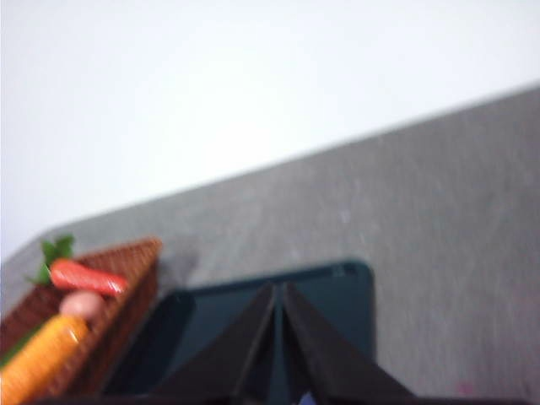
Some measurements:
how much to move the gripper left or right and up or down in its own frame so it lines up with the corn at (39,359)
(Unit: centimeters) Left by 24.8 centimeters / down by 22.6 centimeters.
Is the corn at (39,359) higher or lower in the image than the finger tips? Lower.
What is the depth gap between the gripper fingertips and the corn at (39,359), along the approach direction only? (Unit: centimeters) Approx. 20.7 centimeters.
